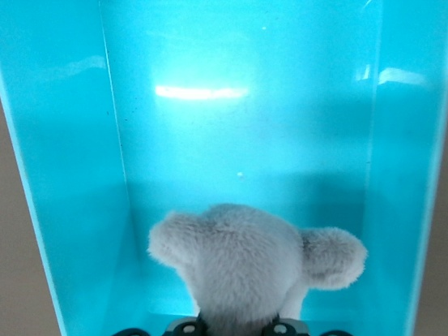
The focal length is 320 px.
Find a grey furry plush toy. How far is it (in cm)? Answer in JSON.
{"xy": [249, 268], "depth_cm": 12.3}
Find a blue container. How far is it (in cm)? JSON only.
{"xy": [297, 109], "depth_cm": 25.8}
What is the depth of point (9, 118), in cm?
17.9
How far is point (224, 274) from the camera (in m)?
0.12
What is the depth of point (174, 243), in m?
0.13
